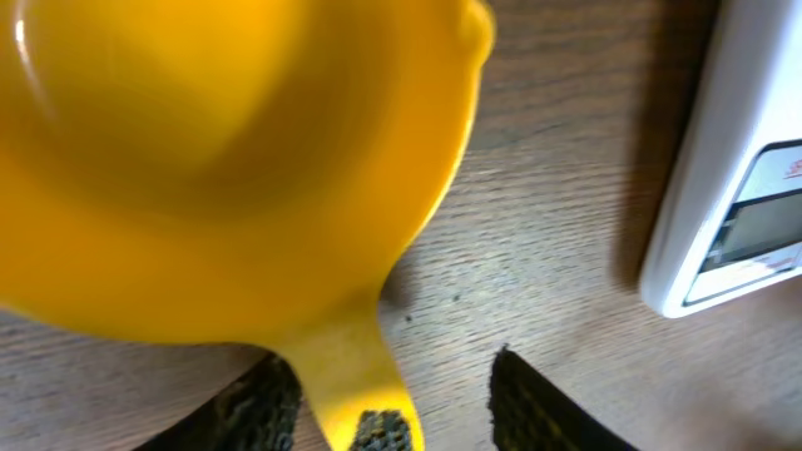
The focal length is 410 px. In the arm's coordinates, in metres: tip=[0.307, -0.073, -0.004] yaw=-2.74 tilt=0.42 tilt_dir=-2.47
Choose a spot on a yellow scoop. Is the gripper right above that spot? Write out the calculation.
Yellow scoop: at (234, 130)
Where the gripper would land: (379, 340)
Error right in the image ≈ -0.029 m
Error up in the image ≈ 0.055 m
Image right, in the arm's axes = (cos(yaw), sin(yaw)) = (cos(-2.74), sin(-2.74)) = (-0.920, -0.391)
Image up, in the arm's axes = (-sin(yaw), cos(yaw)) = (0.391, -0.920)
Move = error right × image right + error up × image up = -0.029 × (-0.920, -0.391) + 0.055 × (0.391, -0.920) = (0.048, -0.039) m
Goal = tip + move = (0.307, -0.073) + (0.048, -0.039) = (0.355, -0.112) m
Distance to move = √(0.048² + (-0.039)²) = 0.062 m
Lined up (within 0.02 m)? 0.062 ≥ 0.02, so no
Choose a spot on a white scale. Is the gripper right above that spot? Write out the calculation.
White scale: at (724, 248)
Where the gripper would land: (379, 340)
Error right in the image ≈ 0.107 m
Error up in the image ≈ 0.015 m
Image right, in the arm's axes = (cos(yaw), sin(yaw)) = (cos(-2.74), sin(-2.74)) = (-0.920, -0.391)
Image up, in the arm's axes = (-sin(yaw), cos(yaw)) = (0.391, -0.920)
Move = error right × image right + error up × image up = 0.107 × (-0.920, -0.391) + 0.015 × (0.391, -0.920) = (-0.093, -0.056) m
Goal = tip + move = (0.307, -0.073) + (-0.093, -0.056) = (0.214, -0.129) m
Distance to move = √((-0.093)² + (-0.056)²) = 0.109 m
Lined up (within 0.02 m)? 0.109 ≥ 0.02, so no
